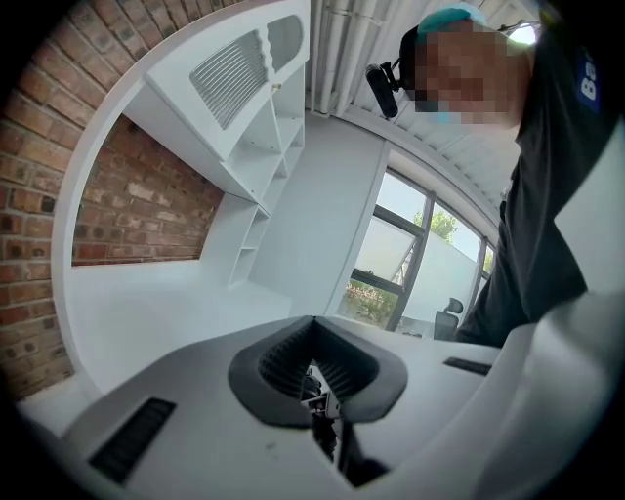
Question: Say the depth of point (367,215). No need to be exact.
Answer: 56 inches

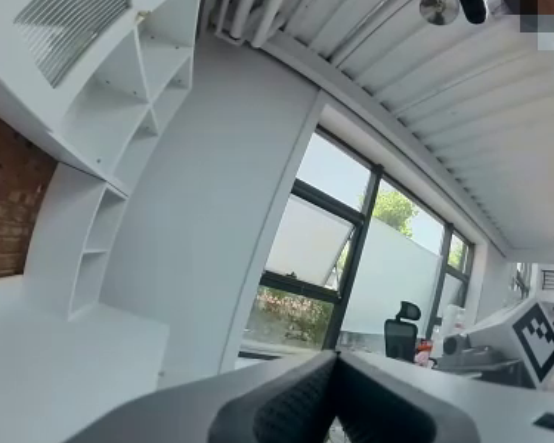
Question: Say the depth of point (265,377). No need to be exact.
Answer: 3 inches

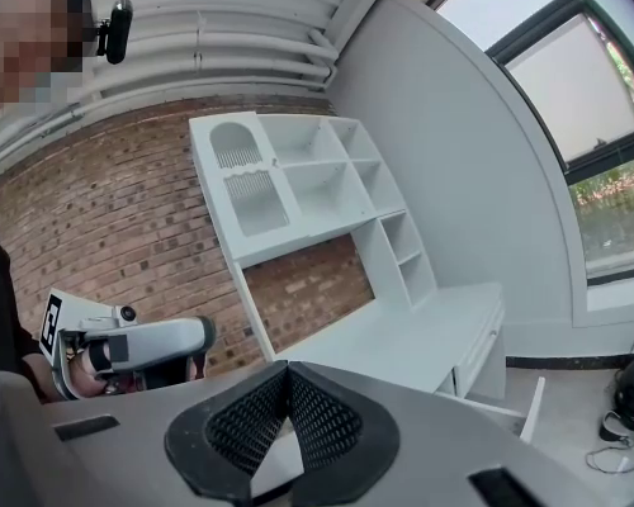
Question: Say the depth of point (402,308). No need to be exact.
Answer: 37 inches

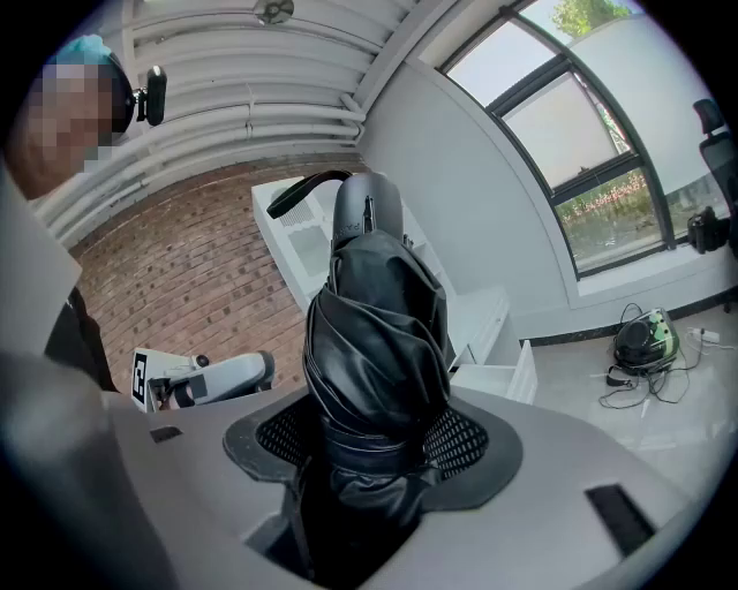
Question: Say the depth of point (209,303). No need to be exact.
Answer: 29 inches

